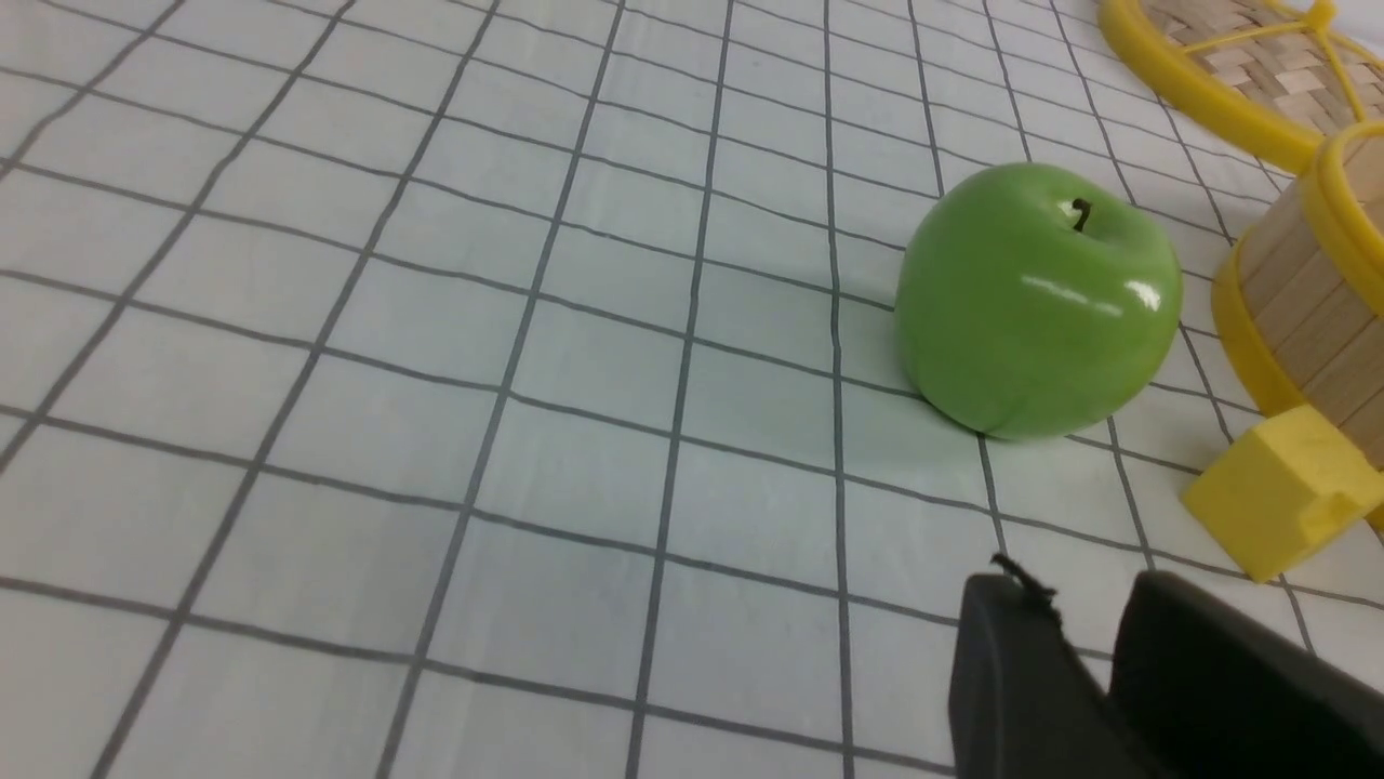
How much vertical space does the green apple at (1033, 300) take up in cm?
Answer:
6.9 cm
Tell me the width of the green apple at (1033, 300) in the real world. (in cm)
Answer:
7.5 cm
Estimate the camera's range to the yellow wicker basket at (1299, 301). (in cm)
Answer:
34.5 cm
